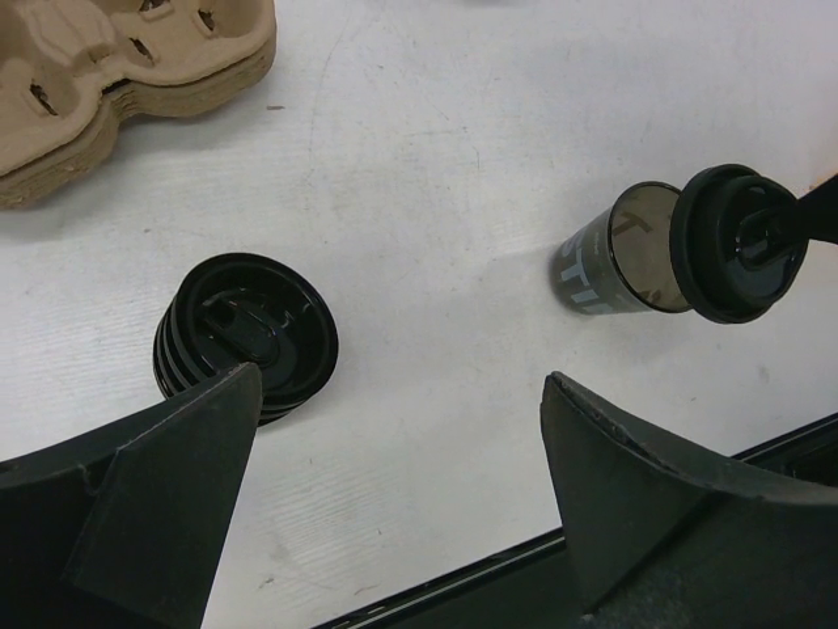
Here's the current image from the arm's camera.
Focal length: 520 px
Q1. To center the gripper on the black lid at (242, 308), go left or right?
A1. That's left.

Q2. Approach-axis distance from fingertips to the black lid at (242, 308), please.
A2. 0.100 m from the fingertips.

